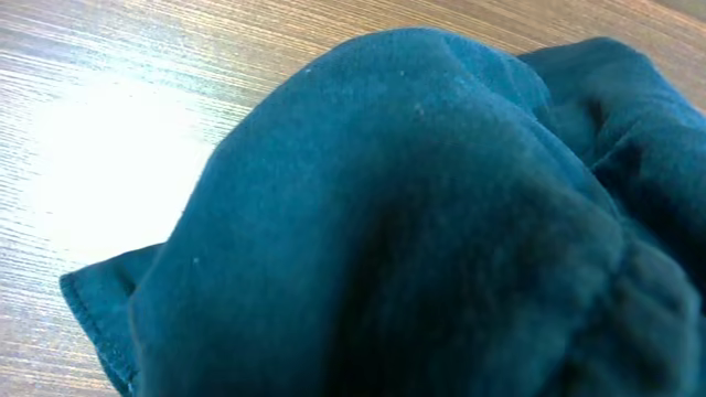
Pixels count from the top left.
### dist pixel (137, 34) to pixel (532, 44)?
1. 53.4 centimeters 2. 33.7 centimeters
2

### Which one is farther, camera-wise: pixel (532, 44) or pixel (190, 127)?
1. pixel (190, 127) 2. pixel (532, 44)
2

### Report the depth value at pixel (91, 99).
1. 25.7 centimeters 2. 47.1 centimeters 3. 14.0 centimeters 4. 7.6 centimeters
1

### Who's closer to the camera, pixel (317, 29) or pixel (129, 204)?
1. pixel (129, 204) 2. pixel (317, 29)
1

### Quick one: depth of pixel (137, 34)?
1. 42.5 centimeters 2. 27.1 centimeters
2

